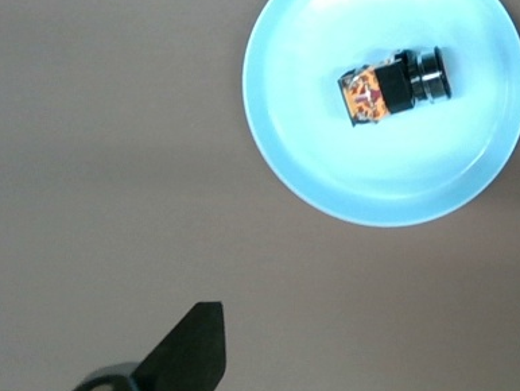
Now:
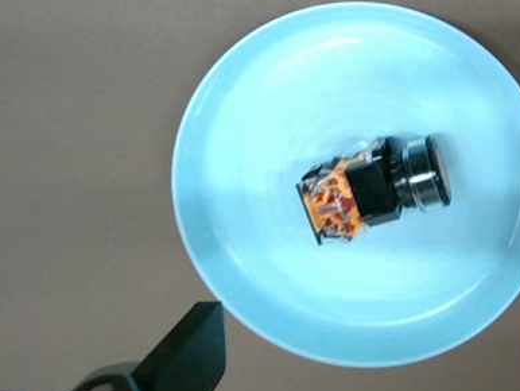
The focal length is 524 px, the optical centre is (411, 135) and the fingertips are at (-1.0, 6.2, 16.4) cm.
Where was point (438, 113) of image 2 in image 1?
[444, 33]
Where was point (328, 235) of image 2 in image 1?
[360, 120]
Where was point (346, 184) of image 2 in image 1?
[375, 79]
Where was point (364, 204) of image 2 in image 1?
[388, 95]
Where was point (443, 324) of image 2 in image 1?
[439, 198]
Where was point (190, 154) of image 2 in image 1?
[256, 59]
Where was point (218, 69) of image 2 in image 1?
out of view
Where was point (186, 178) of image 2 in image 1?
[253, 78]
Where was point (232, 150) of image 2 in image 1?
[287, 57]
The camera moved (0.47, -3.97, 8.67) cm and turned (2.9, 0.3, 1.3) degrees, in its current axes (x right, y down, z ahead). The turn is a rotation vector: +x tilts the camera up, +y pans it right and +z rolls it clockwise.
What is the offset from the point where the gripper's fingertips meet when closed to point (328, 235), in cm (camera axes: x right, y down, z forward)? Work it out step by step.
In image 1: (360, 120)
Lens distortion: small
With the camera's turn undone = (360, 120) rotated by (-2.9, -0.3, -1.3) degrees = (357, 148)
Shift in y = 148 - 235 = -87 px
Pixels from centre = 148 - 135 = 13 px
Depth = (focal length * move down - pixels from centre * move ahead) / shift = (524 * (-3.97) - 13 * 8.67) / (-87) = (-2080.28 - 112.71) / (-87) = -2192.99 / (-87) = 25.2 cm
Right of the camera = (x - centre x) * depth / focal length = (328 - 411) * 25.2 / 524 = -4.0 cm
Down from the camera = (y - centre y) * depth / focal length = (235 - 135) * 25.2 / 524 = 4.8 cm
From the fingertips = (right, down, depth) - fingertips = (-4.0, 4.8, 25.2) - (-1.0, 6.2, 16.4) = (-3.0, -1.4, 8.8) cm
Between the fingers? no
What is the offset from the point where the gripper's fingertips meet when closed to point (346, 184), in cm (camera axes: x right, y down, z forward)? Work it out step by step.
In image 1: (375, 79)
Lens distortion: small
With the camera's turn undone = (375, 79) rotated by (-2.9, -0.3, -1.3) degrees = (371, 107)
Shift in y = 107 - 184 = -77 px
Pixels from centre = 107 - 135 = -28 px
Depth = (focal length * move down - pixels from centre * move ahead) / shift = (524 * (-3.97) - (-28) * 8.67) / (-77) = (-2080.28 - (-242.76)) / (-77) = -1837.52 / (-77) = 23.9 cm
Right of the camera = (x - centre x) * depth / focal length = (346 - 411) * 23.9 / 524 = -3.0 cm
Down from the camera = (y - centre y) * depth / focal length = (184 - 135) * 23.9 / 524 = 2.2 cm
From the fingertips = (right, down, depth) - fingertips = (-3.0, 2.2, 23.9) - (-1.0, 6.2, 16.4) = (-2.0, -4.0, 7.5) cm
Between the fingers? no
